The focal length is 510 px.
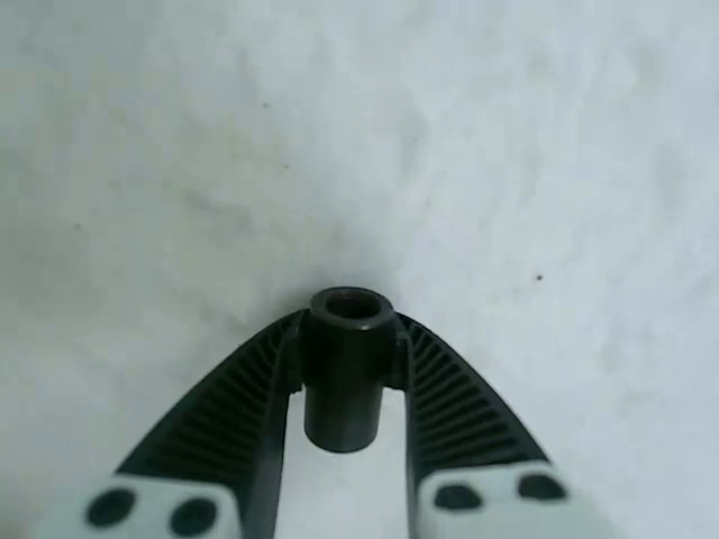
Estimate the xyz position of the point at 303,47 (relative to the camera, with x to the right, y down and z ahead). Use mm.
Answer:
(-14, -50, 114)

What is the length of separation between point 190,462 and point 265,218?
60 millimetres

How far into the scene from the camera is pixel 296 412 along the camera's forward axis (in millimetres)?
141

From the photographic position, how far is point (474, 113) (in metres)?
0.12

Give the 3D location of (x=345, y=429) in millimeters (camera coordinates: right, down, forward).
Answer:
(-6, 39, 124)

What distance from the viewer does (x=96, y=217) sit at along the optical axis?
12.0 centimetres

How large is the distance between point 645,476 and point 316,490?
10.0 cm

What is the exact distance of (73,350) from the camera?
0.13m

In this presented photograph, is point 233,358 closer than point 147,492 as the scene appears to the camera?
No

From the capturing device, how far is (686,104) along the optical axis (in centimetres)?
12.5

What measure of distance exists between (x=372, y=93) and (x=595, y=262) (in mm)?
73

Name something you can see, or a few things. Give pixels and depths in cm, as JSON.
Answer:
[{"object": "smooth black sleeve", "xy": [343, 392], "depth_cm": 11.9}]

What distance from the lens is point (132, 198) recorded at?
0.392 feet

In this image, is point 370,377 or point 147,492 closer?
point 147,492

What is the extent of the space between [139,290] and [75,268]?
0.050ft

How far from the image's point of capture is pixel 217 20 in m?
0.11

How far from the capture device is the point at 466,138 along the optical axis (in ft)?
0.40

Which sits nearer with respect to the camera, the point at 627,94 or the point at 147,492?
the point at 147,492
